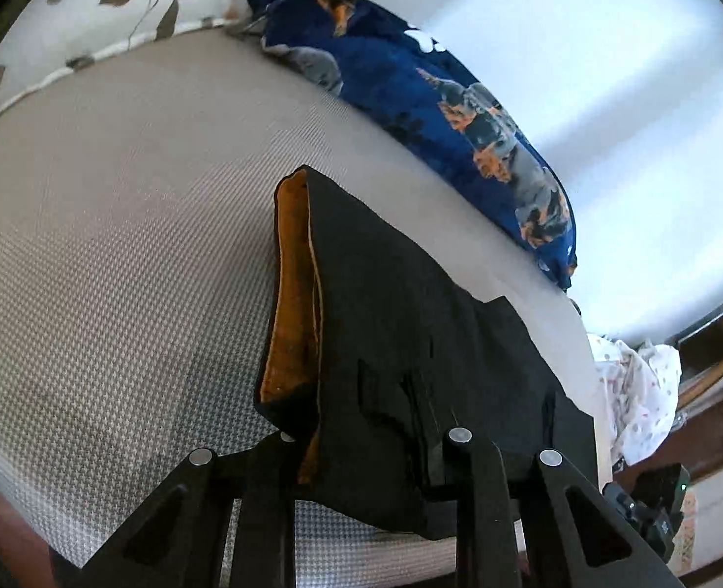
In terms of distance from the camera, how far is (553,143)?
51.9 cm

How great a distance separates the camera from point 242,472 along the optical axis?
0.221ft

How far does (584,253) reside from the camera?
72.0 cm

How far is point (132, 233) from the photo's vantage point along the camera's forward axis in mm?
131

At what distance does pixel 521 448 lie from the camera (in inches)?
9.29

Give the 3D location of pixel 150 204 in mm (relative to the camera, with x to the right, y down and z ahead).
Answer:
(-128, -54, 144)

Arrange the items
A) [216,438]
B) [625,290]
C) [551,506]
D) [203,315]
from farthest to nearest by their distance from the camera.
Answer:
1. [625,290]
2. [203,315]
3. [216,438]
4. [551,506]

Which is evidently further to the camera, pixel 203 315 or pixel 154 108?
pixel 154 108

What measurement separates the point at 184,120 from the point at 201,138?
0.028m

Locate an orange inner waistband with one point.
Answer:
[291, 309]

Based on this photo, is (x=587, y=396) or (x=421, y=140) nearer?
(x=421, y=140)

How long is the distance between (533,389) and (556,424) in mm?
74

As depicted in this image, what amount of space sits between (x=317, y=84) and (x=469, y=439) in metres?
0.455

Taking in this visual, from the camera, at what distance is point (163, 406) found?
0.360 ft

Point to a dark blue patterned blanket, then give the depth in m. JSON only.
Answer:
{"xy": [447, 102], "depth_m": 0.383}

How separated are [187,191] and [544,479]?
224 millimetres

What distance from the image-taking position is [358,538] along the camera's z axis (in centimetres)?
13.9

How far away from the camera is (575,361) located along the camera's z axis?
529 millimetres

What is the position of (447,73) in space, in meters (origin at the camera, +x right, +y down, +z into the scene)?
(0.147, -0.392, 0.414)
